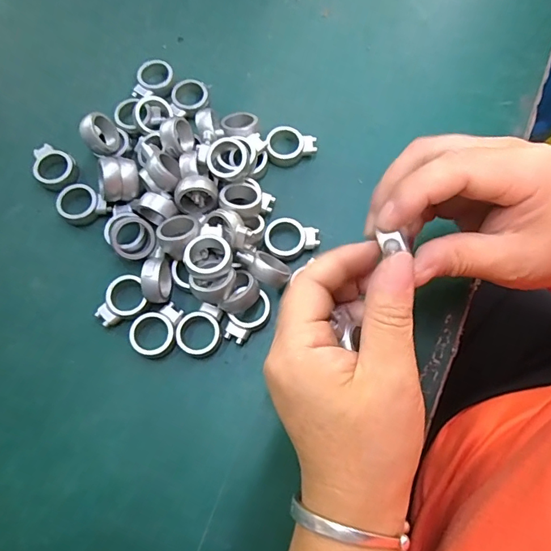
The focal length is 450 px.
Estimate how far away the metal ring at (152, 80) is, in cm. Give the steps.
Edge pixels: (155, 59), (155, 95)
Physical size ≈ 2.6 cm
Size in pixels = 95 − 59 = 36 px
Distance = focal length × physical size ÷ size in pixels = 450 × 2.6 ÷ 36 = 32.5 cm
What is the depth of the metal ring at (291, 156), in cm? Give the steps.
Edge pixels: (265, 147), (317, 147)
Physical size ≈ 3.5 cm
Size in pixels = 317 − 265 = 52 px
Distance = focal length × physical size ÷ size in pixels = 450 × 3.5 ÷ 52 = 30.3 cm
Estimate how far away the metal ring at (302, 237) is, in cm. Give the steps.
Edge pixels: (263, 239), (319, 239)
Physical size ≈ 3.5 cm
Size in pixels = 319 − 263 = 56 px
Distance = focal length × physical size ÷ size in pixels = 450 × 3.5 ÷ 56 = 28.1 cm
